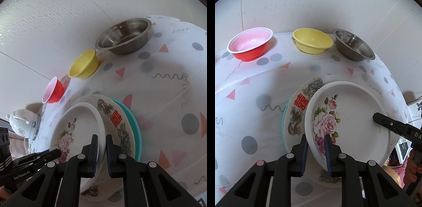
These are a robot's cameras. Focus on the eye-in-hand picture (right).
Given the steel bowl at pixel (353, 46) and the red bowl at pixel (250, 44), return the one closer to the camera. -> the red bowl
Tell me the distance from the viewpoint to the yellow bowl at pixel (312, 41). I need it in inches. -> 10.1 in
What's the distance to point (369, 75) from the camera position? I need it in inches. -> 11.4 in
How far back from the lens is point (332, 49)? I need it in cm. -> 27.7 cm
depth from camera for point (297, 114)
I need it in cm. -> 12.6 cm
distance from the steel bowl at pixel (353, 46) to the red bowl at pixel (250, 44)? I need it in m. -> 0.352 m
